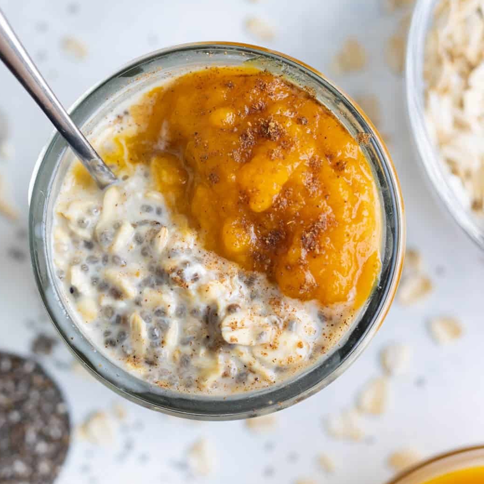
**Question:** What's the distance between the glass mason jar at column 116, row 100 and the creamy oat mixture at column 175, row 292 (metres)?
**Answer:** 0.045

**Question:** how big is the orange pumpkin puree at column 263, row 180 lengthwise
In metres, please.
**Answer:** 0.060

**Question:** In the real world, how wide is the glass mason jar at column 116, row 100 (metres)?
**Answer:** 0.080

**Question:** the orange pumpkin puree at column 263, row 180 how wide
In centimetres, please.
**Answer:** 3.8

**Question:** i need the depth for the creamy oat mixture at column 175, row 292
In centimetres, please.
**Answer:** 26.8

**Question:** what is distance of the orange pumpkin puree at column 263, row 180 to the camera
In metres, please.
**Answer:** 0.261

